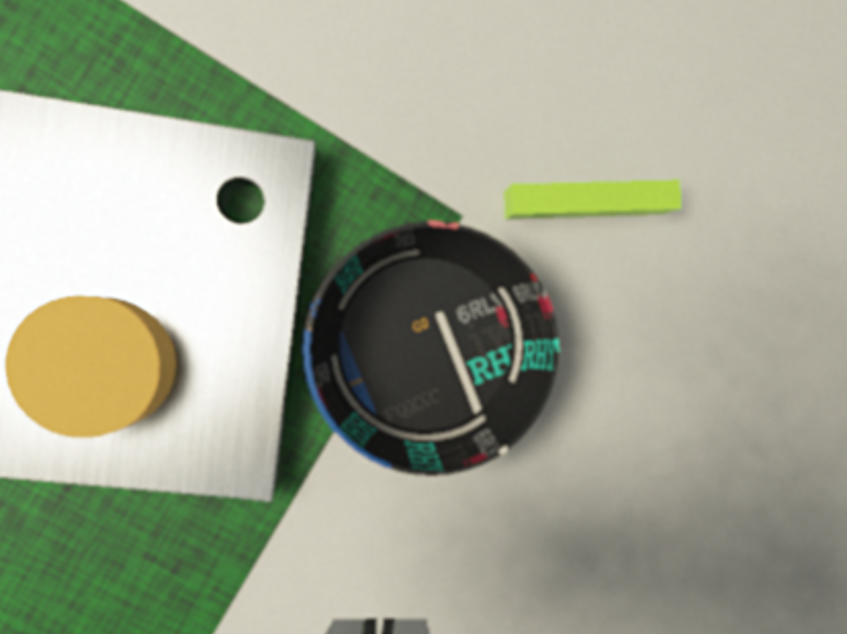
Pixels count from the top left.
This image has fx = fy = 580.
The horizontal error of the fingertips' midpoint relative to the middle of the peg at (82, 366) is 9.9cm.
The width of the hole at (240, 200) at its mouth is 1.7cm.
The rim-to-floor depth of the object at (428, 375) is 3.1cm.
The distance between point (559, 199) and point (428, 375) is 8.0cm.
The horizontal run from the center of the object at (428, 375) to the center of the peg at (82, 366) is 10.8cm.
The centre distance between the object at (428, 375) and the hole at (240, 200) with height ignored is 8.1cm.
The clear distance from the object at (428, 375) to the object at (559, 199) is 1.8cm.
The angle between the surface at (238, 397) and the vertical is 90 deg.
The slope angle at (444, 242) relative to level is 76 deg.
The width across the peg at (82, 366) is 4.5cm.
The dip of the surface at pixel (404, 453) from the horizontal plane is 79 deg.
